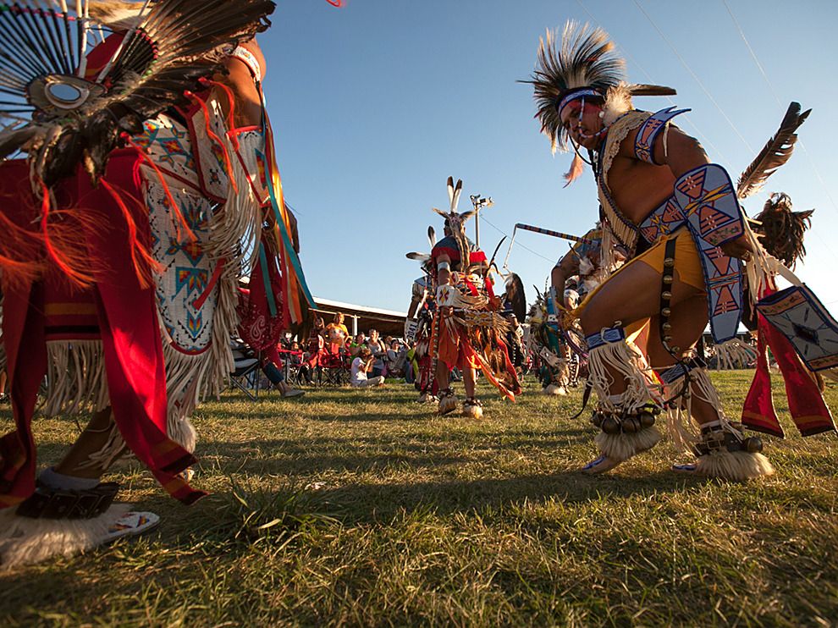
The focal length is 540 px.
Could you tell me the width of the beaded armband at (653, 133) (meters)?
Approximately 0.088 meters.
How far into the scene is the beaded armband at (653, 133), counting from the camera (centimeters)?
Around 177.1 centimeters.
